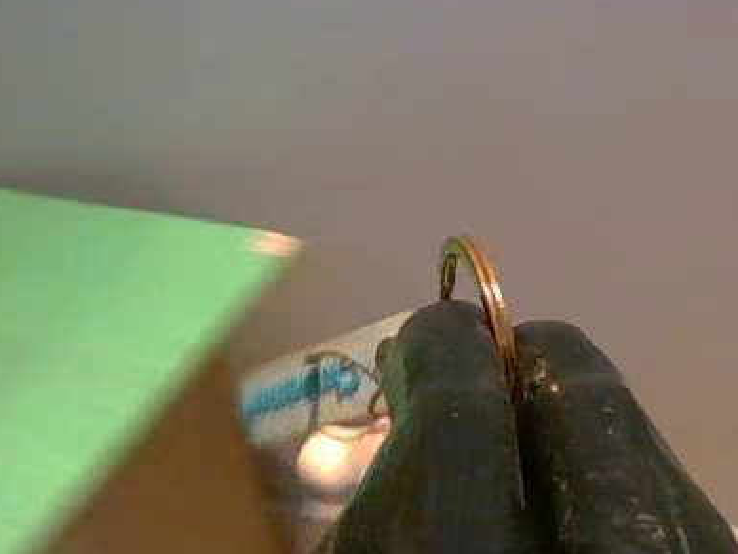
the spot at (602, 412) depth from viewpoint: 2.7 inches.
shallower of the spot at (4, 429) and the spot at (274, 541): The spot at (4, 429).
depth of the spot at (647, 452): 2.5 inches.
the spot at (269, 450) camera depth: 31.2 inches.
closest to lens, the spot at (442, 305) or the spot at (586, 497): The spot at (586, 497).
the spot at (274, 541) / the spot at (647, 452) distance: 33.2 inches.
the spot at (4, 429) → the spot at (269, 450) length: 16.2 inches.
